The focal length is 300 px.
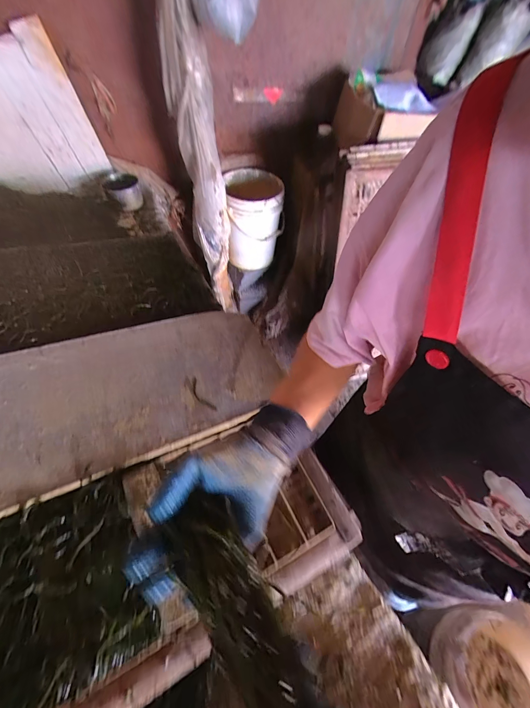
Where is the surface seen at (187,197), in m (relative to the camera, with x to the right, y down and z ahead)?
(-0.318, -0.643, 1.239)

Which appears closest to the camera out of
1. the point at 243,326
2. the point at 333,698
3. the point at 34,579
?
the point at 34,579

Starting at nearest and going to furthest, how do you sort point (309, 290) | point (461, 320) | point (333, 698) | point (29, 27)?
point (461, 320) < point (333, 698) < point (29, 27) < point (309, 290)

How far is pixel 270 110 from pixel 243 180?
24.0 centimetres

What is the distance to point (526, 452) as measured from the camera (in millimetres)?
200

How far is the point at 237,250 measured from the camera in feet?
4.50

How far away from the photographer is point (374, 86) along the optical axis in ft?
3.46

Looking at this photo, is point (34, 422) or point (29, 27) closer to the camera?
point (34, 422)

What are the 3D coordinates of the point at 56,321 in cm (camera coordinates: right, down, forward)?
(-44.2, -6.9, 63.6)

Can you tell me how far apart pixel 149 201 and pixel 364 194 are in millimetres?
751

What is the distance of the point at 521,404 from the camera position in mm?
198

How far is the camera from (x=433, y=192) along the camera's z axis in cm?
21.1

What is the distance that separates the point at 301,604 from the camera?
1.736 feet

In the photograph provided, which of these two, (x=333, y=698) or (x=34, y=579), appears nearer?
(x=34, y=579)

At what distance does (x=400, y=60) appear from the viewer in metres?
1.16

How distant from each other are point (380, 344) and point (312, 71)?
1247mm

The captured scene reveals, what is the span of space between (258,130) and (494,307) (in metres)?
1.18

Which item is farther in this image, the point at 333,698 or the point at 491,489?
the point at 333,698

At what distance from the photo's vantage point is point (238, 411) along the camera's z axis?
0.59 metres

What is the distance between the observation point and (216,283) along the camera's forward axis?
1516 mm

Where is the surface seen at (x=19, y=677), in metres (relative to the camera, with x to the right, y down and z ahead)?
(-0.276, 0.363, 0.334)

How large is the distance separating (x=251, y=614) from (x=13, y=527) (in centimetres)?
37.1

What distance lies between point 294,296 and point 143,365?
1.09 m
